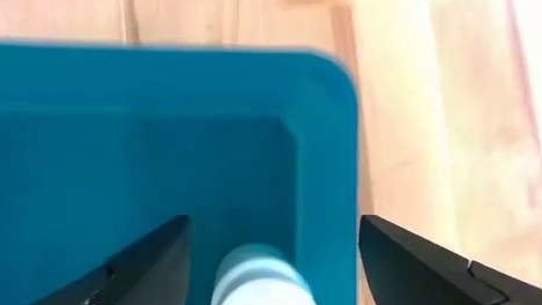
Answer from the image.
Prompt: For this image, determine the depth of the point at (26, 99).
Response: 18.0 cm

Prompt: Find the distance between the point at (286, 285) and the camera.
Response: 11.9 cm

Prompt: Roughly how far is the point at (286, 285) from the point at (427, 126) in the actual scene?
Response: 13.0 cm

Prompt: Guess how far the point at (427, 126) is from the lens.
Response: 20.6 cm

